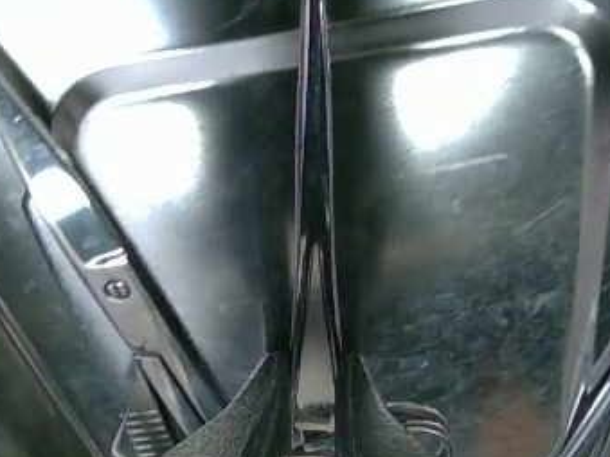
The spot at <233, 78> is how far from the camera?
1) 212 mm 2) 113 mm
2) 113 mm
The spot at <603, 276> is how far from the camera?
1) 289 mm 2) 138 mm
2) 138 mm
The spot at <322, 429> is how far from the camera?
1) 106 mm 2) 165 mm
2) 165 mm
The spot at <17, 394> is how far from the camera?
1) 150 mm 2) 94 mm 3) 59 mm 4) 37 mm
1) 150 mm
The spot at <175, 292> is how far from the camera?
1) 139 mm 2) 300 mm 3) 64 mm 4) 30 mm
1) 139 mm
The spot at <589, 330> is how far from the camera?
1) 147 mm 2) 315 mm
1) 147 mm
